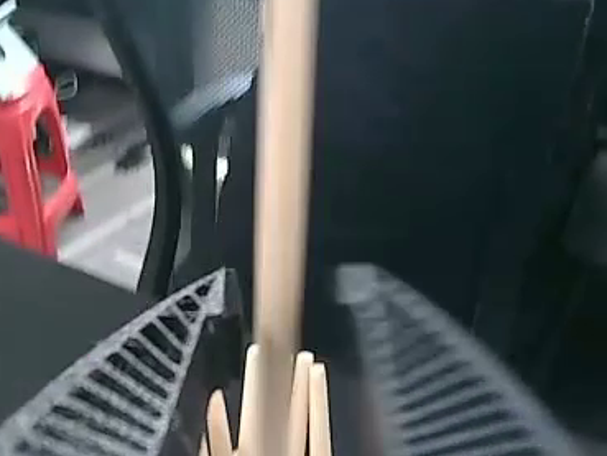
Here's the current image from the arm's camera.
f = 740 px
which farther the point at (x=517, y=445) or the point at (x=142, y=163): The point at (x=142, y=163).
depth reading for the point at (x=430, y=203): 65 centimetres.
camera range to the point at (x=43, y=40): 206 centimetres.
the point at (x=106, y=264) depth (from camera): 160 centimetres.
